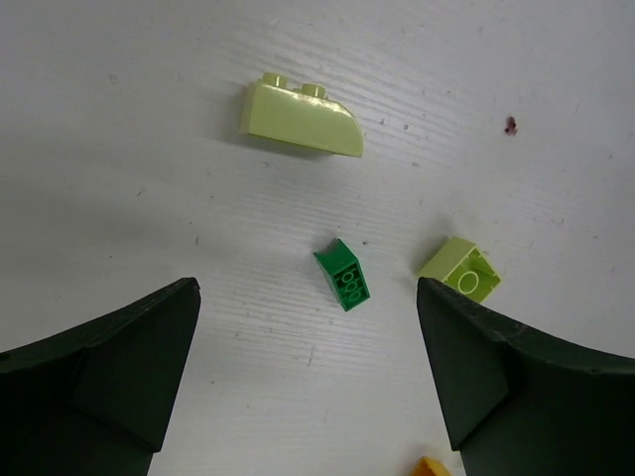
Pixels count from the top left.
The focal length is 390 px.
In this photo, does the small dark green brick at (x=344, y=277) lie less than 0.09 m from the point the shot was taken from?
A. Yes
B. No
B.
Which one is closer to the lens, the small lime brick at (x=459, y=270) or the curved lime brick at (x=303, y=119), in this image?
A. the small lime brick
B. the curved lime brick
B.
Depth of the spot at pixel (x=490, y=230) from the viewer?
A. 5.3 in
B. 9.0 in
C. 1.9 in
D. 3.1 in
B.
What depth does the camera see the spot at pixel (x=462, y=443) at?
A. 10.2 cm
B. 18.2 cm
A.
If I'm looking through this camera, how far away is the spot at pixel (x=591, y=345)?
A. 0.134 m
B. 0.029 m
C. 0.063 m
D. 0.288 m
D.
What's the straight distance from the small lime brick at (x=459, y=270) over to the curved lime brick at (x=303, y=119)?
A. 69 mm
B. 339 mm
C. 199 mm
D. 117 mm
D.
